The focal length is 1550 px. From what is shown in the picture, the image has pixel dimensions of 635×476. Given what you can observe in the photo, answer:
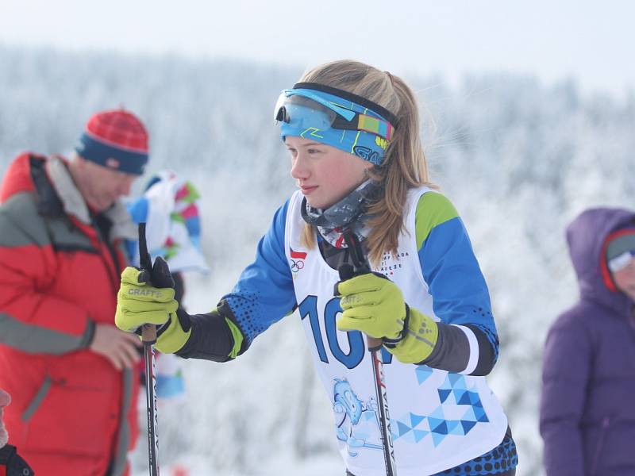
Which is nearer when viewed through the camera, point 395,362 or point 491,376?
point 395,362

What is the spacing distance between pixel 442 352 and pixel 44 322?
319 centimetres

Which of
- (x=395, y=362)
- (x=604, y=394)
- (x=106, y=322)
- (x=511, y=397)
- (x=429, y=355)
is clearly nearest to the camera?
(x=429, y=355)

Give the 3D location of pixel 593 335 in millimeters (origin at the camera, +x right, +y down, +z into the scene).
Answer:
(1052, 374, 5914)

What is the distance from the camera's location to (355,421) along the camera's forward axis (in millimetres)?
4512

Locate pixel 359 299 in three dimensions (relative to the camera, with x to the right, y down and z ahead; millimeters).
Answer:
(96, 141, 3559)

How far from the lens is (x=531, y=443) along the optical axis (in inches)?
1492

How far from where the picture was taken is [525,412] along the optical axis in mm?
40625

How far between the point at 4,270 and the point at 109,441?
3.10 ft

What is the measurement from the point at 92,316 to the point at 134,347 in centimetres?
24

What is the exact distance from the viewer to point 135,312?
13.1 feet

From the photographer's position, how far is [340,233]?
14.7 ft

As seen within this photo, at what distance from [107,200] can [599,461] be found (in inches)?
112

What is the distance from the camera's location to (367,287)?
3.55 meters

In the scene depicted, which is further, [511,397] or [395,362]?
[511,397]

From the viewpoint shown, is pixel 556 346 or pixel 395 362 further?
pixel 556 346

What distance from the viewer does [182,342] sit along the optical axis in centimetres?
421

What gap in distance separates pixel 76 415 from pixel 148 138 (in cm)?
159

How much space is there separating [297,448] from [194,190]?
4808cm

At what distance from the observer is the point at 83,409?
676 cm

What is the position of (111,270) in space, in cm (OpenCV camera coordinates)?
(-93, 15, 704)

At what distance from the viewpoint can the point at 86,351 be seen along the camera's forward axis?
22.5 ft

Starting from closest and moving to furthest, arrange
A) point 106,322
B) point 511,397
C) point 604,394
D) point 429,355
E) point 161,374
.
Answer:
point 429,355 → point 604,394 → point 106,322 → point 161,374 → point 511,397
